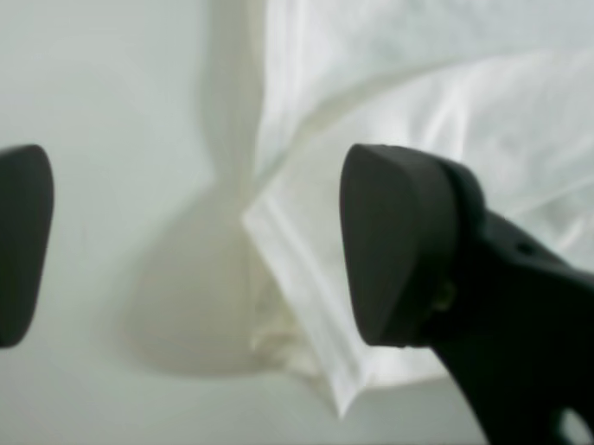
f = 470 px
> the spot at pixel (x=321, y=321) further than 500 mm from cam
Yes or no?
No
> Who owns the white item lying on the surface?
I can't tell from the photo who owns it.
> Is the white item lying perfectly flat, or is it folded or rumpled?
It is folded over and somewhat rumpled.
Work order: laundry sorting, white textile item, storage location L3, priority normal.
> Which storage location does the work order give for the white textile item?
The work order gives storage location L3.
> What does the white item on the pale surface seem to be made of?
It seems to be made of soft fabric.
